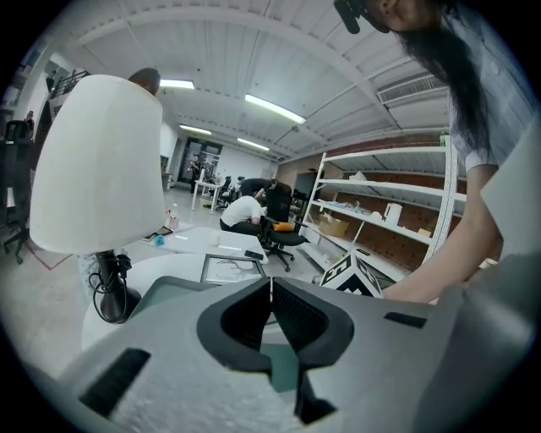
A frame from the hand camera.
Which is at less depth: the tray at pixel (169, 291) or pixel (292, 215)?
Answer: The tray at pixel (169, 291) is closest.
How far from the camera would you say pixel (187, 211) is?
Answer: Approximately 9.0 ft.
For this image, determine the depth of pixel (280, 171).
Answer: About 18.8 ft from the camera.
